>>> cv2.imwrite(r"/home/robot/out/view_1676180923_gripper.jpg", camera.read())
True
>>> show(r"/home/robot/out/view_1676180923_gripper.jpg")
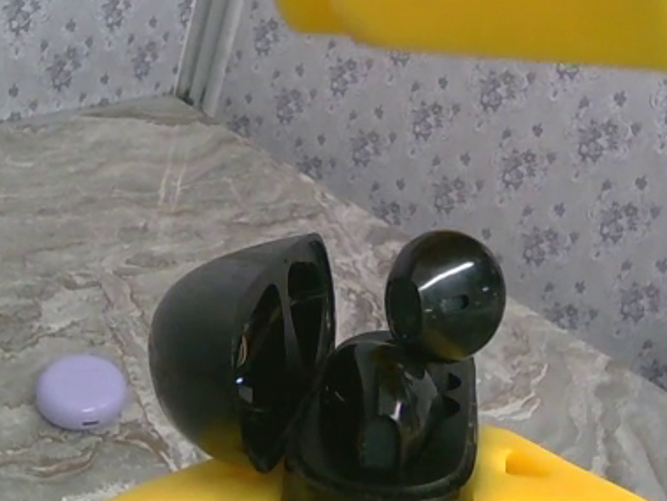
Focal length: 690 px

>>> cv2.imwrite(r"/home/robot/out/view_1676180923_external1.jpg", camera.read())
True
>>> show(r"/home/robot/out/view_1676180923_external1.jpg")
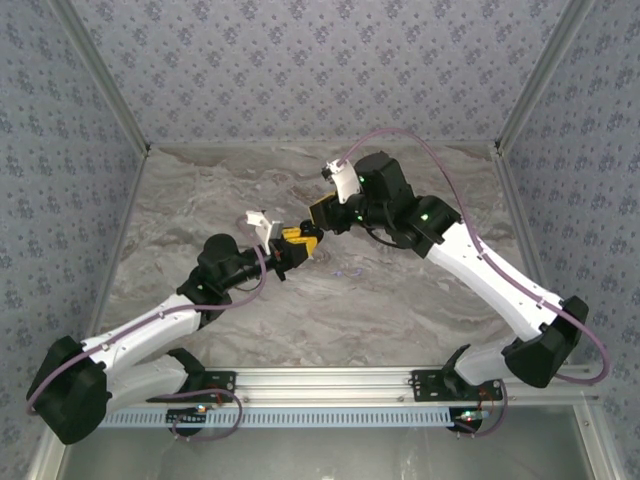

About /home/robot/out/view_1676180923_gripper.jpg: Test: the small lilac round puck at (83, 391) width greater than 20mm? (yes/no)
Yes

